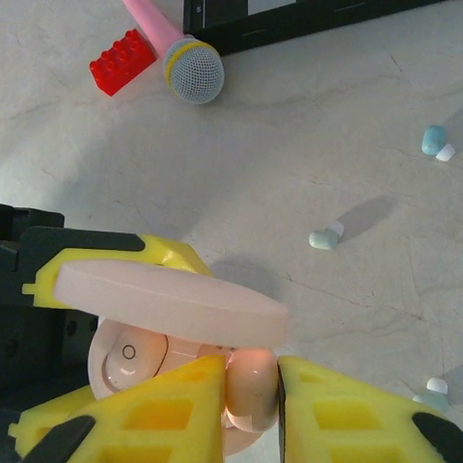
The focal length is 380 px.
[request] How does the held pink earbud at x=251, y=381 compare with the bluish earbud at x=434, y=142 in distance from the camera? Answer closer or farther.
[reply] Closer
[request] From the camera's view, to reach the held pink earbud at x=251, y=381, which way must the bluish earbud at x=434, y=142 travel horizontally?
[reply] Left
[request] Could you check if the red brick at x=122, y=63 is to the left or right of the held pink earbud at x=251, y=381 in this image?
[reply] Left
